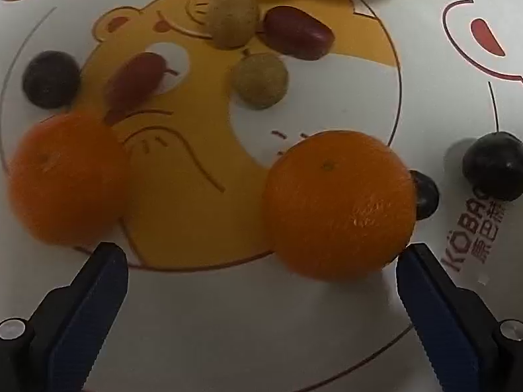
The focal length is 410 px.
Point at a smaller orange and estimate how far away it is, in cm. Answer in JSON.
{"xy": [340, 193], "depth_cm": 11.2}
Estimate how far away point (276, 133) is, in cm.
16.3
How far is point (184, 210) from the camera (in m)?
0.15
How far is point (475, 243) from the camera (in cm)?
13.6
